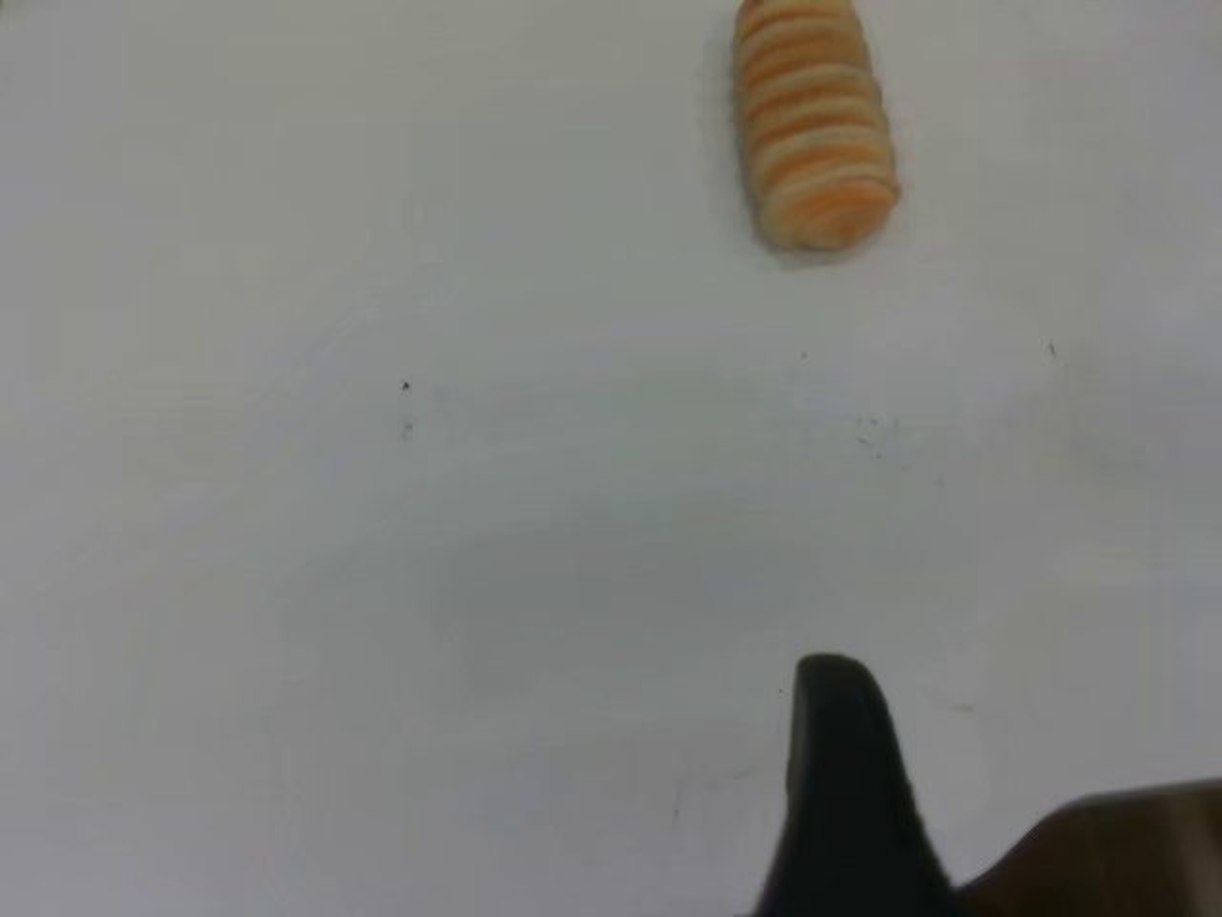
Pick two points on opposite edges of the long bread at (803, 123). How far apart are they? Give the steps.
Actual size ≈ 6.5 cm
Edges: (737, 135), (884, 110)
Size in pixels = √((884 - 737)² + (135 - 110)²) = 149 px
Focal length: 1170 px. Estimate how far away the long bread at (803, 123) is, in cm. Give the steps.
Depth = focal length · actual size / size in pixels = 1170 · 6.5 / 149 = 51.0 cm
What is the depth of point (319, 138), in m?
0.56
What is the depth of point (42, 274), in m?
0.53
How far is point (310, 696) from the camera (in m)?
0.44
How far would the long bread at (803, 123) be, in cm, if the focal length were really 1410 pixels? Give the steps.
Depth = focal length · actual size / size in pixels = 1410 · 6.5 / 149 = 61.5 cm
